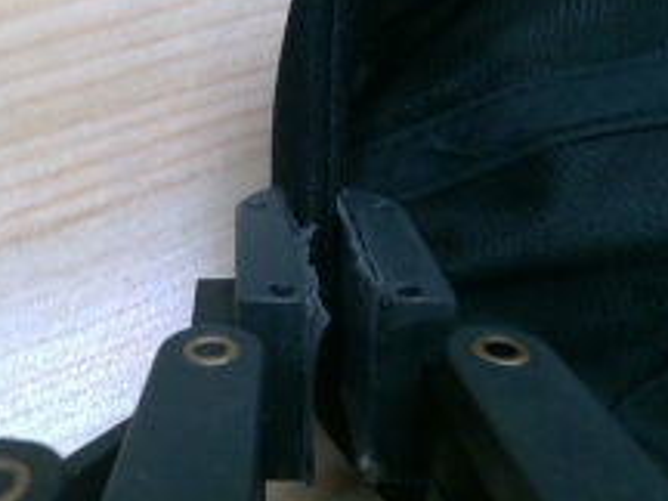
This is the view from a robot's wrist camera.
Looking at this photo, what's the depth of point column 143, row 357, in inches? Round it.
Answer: 5
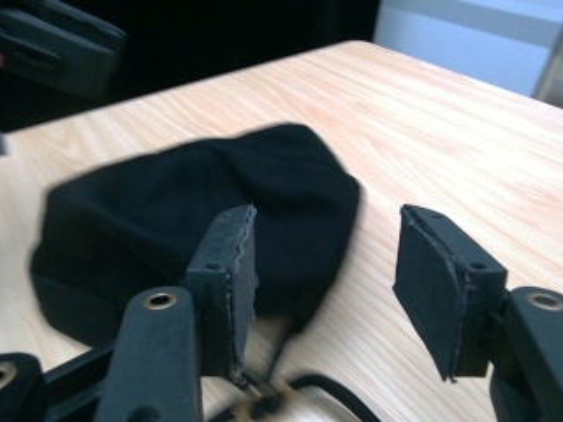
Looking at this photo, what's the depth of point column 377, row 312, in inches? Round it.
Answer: 9
